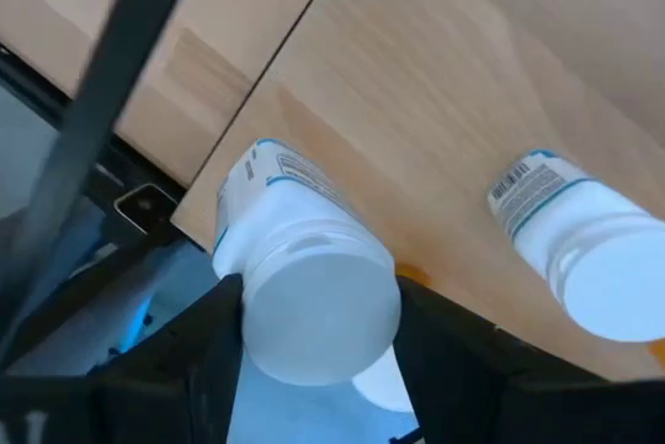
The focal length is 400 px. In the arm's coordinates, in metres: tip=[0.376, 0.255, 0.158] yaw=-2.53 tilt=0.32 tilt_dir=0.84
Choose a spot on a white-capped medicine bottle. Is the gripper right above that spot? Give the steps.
White-capped medicine bottle: pixel (315, 296)
Spot straight below the gripper: (324, 288)
Gap right in the image ≈ 0.002 m
Gap up in the image ≈ 0.011 m, ignoring height (the point only appears below the landing spot because of the viewpoint)
Image right, in the arm's axes = (cos(yaw), sin(yaw)) = (cos(-2.53), sin(-2.53)) = (-0.819, -0.574)
Image up, in the arm's axes = (-sin(yaw), cos(yaw)) = (0.574, -0.819)
Move = gap right · image right + gap up · image up = 0.002 · (-0.819, -0.574) + 0.011 · (0.574, -0.819) = (0.005, -0.010) m
New position = tip + move = (0.376, 0.255) + (0.005, -0.010) = (0.381, 0.245) m
Length of the move = √(0.005² + (-0.010)²) = 0.011 m
Lined up (within 0.02 m)? 0.011 < 0.02, so yes
